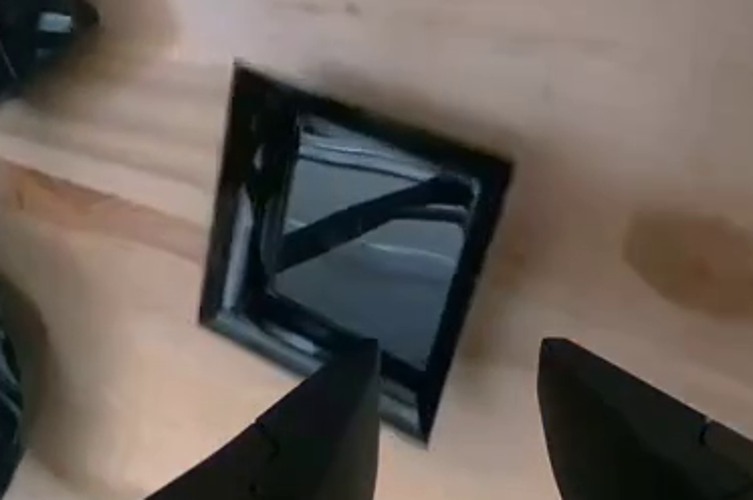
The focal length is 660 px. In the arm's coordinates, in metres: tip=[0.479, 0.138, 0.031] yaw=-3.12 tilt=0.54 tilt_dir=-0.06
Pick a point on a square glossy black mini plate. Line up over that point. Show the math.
Square glossy black mini plate: at (360, 200)
Going straight down, the gripper lands at: (538, 297)
Error right in the picture ≈ -0.037 m
Error up in the picture ≈ 0.019 m
Picture right, in the arm's axes = (cos(yaw), sin(yaw)) = (cos(-3.12), sin(-3.12)) = (-1.000, -0.022)
Picture up, in the arm's axes = (-sin(yaw), cos(yaw)) = (0.022, -1.000)
Move = error right × picture right + error up × picture up = -0.037 × (-1.000, -0.022) + 0.019 × (0.022, -1.000) = (0.037, -0.018) m
Goal = tip + move = (0.479, 0.138) + (0.037, -0.018) = (0.516, 0.120) m
Length of the move = √(0.037² + (-0.018)²) = 0.041 m
Already lined up (within 0.02 m)? 0.041 ≥ 0.02, so no
